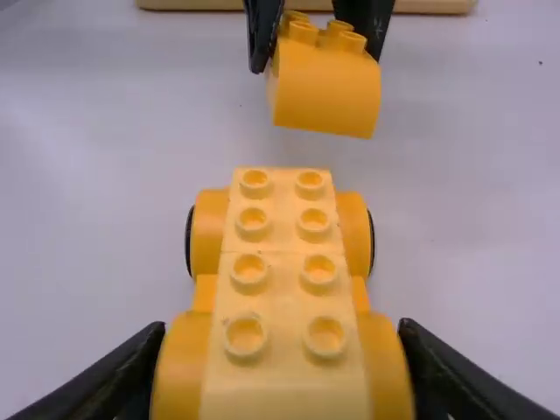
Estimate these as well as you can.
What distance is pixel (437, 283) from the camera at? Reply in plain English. From the lens, pixel (437, 283) is about 129 mm away.
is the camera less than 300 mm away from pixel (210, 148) Yes.
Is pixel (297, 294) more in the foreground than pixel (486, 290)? Yes.
